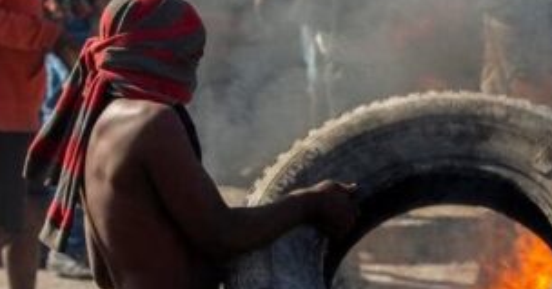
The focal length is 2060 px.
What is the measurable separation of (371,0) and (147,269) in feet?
14.5

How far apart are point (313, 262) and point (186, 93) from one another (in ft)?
1.69

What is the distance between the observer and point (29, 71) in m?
7.31

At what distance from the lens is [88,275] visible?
896cm

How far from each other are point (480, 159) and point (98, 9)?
351 cm

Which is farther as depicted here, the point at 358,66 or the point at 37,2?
the point at 358,66

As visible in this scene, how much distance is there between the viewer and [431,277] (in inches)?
353

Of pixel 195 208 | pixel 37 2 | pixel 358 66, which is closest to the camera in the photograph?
pixel 195 208

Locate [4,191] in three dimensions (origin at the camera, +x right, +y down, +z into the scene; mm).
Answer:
(-949, 165, 7186)

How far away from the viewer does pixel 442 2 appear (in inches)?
375

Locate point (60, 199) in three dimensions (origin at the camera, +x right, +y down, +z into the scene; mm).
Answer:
(-535, 135, 5111)

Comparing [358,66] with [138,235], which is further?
[358,66]

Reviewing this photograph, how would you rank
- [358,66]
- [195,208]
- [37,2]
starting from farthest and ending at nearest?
[358,66] → [37,2] → [195,208]

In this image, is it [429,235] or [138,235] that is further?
[429,235]

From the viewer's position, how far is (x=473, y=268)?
9109 millimetres

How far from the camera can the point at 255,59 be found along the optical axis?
11196 mm

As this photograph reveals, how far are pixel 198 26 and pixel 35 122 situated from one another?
2440 mm

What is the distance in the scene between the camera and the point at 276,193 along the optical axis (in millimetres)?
5219

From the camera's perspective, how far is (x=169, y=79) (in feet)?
16.2

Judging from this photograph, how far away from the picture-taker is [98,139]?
4.89 meters

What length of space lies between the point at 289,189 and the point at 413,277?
150 inches

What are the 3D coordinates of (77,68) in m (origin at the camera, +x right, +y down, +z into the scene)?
(-0.50, -0.19, 5.13)

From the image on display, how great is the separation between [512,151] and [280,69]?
6.05 m
